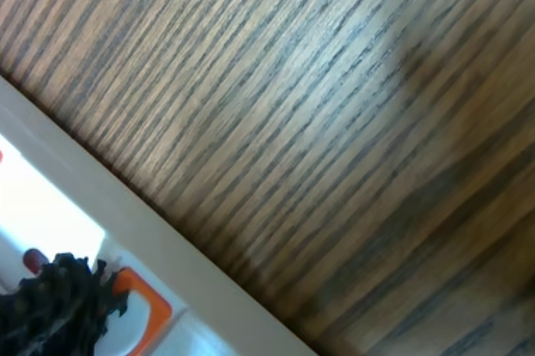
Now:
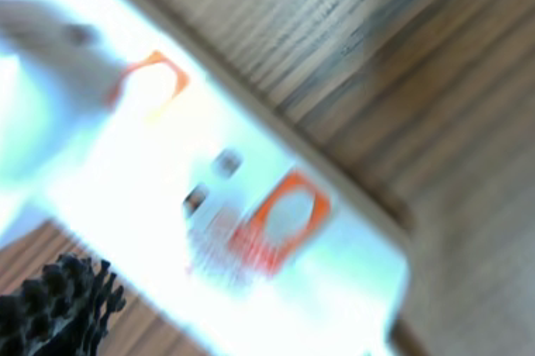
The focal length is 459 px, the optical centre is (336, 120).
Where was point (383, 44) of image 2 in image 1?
[425, 236]
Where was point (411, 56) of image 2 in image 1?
[465, 252]
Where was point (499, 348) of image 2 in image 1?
out of view
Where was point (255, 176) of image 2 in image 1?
out of view
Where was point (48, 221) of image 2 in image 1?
out of view
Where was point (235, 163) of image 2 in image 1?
out of view
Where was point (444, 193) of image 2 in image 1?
out of view
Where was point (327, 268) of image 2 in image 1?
out of view
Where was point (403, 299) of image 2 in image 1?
out of view
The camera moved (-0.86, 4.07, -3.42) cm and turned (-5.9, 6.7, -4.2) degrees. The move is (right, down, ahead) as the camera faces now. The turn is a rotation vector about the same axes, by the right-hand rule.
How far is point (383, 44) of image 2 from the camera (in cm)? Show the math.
Same point in image 1: (425, 236)
Lens distortion: small
Corrected for the turn = (425, 236) rotated by (5.9, -6.7, 4.2) degrees = (362, 190)
Shift in y = 190 − 44 = 146 px
Pixels from centre = 190 − 120 = 70 px
Depth = (focal length × move down − pixels from centre × move ahead) / shift = (459 × 4.07 − 70 × (-3.42)) / 146 = (1868.13 − (-239.4)) / 146 = 2107.53 / 146 = 14.4 cm
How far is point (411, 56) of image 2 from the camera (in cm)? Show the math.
Same point in image 1: (465, 252)
Lens distortion: small
Corrected for the turn = (465, 252) rotated by (5.9, -6.7, 4.2) degrees = (399, 206)
Shift in y = 206 − 56 = 150 px
Pixels from centre = 206 − 120 = 86 px
Depth = (focal length × move down − pixels from centre × move ahead) / shift = (459 × 4.07 − 86 × (-3.42)) / 150 = (1868.13 − (-294.12)) / 150 = 2162.25 / 150 = 14.4 cm
